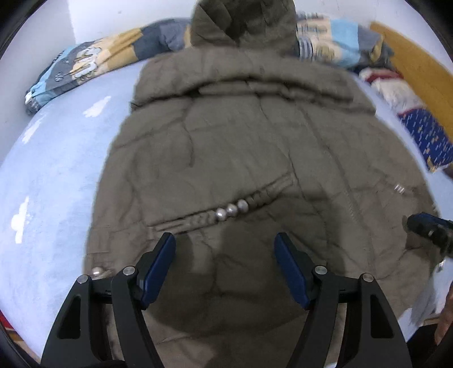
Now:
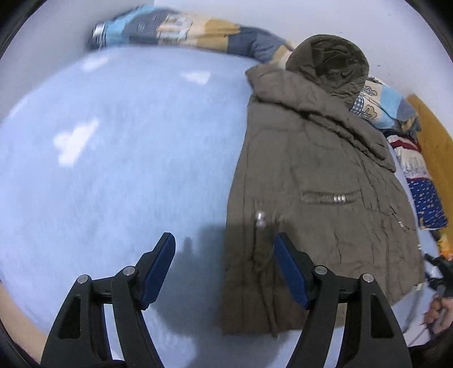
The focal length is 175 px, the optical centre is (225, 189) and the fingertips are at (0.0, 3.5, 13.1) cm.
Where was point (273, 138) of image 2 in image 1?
[123, 155]
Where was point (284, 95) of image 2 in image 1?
[156, 86]
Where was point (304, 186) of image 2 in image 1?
[151, 215]
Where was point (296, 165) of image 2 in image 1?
[145, 183]
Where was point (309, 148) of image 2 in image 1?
[176, 142]
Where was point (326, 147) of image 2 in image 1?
[216, 126]
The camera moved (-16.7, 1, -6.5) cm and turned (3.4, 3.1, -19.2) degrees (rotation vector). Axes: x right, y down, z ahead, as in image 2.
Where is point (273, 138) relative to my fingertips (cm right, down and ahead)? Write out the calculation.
In image 1: (123, 155)
Lens distortion: too large to triangulate
Depth by eye ≈ 21.7 cm
Right of the camera ≈ 6.3 cm
Down from the camera ≈ -6.8 cm
From the fingertips = (right, down, depth) - fingertips = (6.3, -6.8, 21.7) - (0.0, 3.5, 13.1) = (6.3, -10.3, 8.6) cm
Between the fingers? no
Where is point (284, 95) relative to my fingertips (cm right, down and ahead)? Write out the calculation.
In image 1: (156, 86)
Lens distortion: too large to triangulate
Depth by eye ≈ 26.3 cm
Right of the camera ≈ 10.3 cm
Down from the camera ≈ -16.5 cm
From the fingertips = (right, down, depth) - fingertips = (10.3, -16.5, 26.3) - (0.0, 3.5, 13.1) = (10.3, -20.0, 13.2) cm
Between the fingers? no
